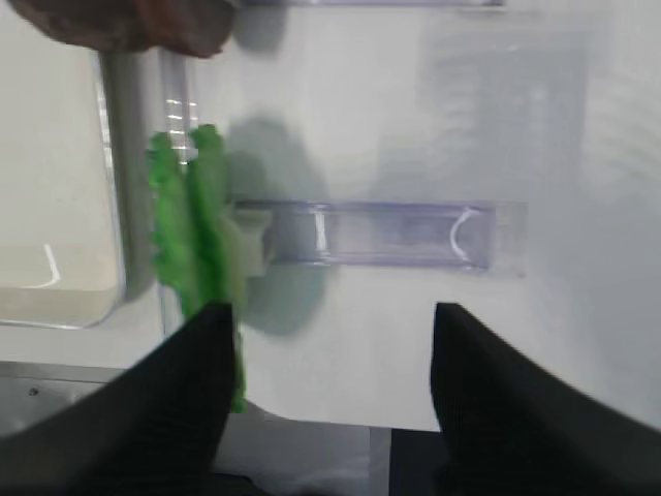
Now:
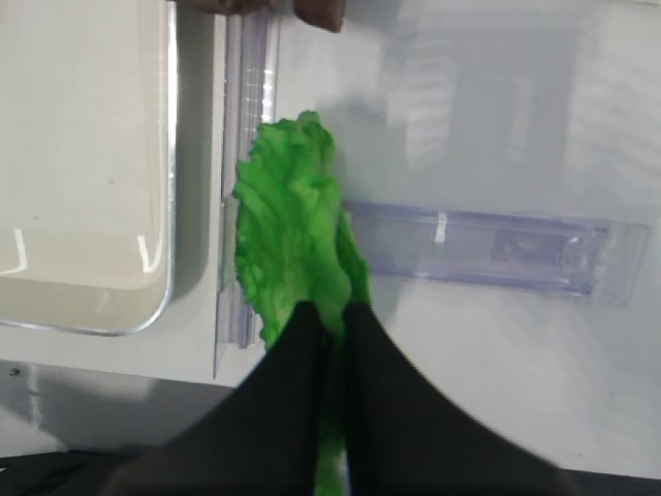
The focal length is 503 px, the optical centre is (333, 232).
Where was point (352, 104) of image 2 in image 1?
[259, 118]
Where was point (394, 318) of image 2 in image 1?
[320, 303]
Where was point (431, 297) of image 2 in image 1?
[350, 281]
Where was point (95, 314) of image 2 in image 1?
[63, 313]
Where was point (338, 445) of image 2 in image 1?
moved
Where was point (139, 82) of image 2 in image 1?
[85, 115]
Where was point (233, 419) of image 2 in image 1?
on the gripper
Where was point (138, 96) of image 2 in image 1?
[86, 127]
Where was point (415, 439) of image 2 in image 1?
on the gripper
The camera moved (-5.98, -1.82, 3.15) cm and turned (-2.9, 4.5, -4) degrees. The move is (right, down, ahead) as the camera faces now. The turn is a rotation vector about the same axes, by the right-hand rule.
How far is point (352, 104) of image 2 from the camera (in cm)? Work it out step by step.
Match in image 1: (259, 118)
Lens distortion: small
Without the rotation = (259, 118) rotated by (2.9, -4.5, 4) degrees = (226, 83)
Disparity in x = 226 − 352 = -126 px
Pixels from centre = 226 − 333 = -107 px
Depth = (focal length × move right − pixels from centre × move ahead) / disparity = (503 × (-5.98) − (-107) × 3.15) / (-126) = (-3007.94 − (-337.05)) / (-126) = -2670.89 / (-126) = 21.2 cm
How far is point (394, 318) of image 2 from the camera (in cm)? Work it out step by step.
Match in image 1: (320, 303)
Lens distortion: small
Without the rotation = (320, 303) rotated by (2.9, -4.5, 4) degrees = (276, 275)
Disparity in x = 276 − 394 = -118 px
Pixels from centre = 276 − 333 = -57 px
Depth = (focal length × move right − pixels from centre × move ahead) / disparity = (503 × (-5.98) − (-57) × 3.15) / (-118) = (-3007.94 − (-179.55)) / (-118) = -2828.39 / (-118) = 24.0 cm
